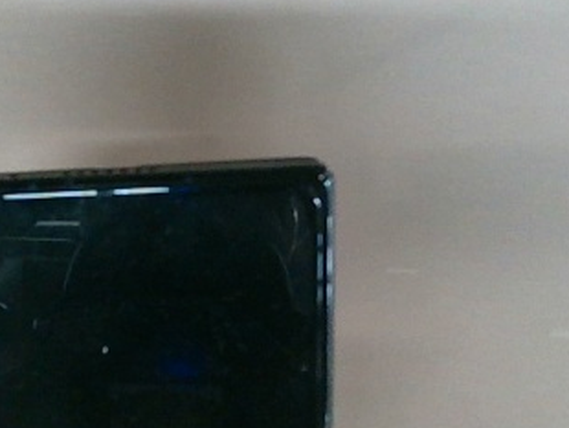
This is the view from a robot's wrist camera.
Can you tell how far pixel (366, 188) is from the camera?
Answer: approximately 201 mm
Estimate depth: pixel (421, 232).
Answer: approximately 206 mm
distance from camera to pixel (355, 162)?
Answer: approximately 199 mm
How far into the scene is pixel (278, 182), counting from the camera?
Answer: approximately 113 mm
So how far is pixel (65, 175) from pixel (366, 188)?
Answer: approximately 105 mm
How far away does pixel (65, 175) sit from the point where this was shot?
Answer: approximately 112 mm
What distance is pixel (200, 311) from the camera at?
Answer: approximately 116 mm
